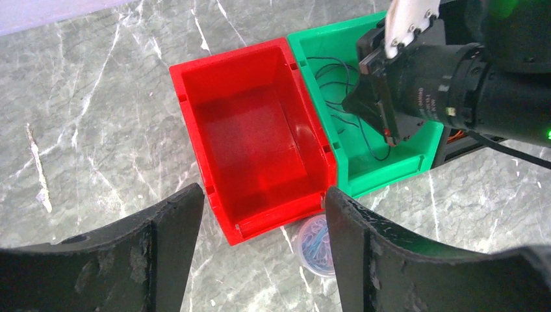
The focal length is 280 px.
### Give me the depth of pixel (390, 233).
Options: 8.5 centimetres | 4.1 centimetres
8.5 centimetres

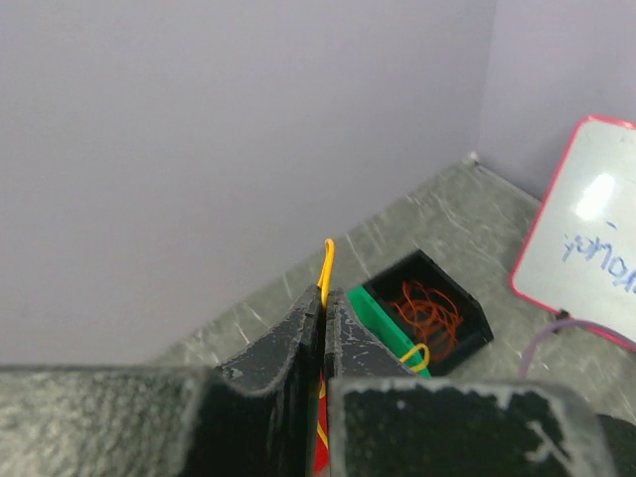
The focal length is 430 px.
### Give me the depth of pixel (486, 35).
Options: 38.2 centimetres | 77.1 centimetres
77.1 centimetres

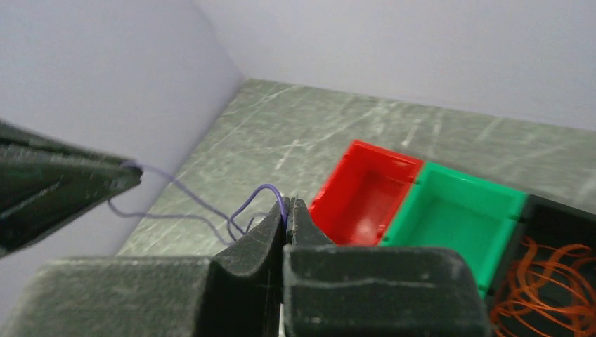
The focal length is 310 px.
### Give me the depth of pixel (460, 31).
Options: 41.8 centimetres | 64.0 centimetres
41.8 centimetres

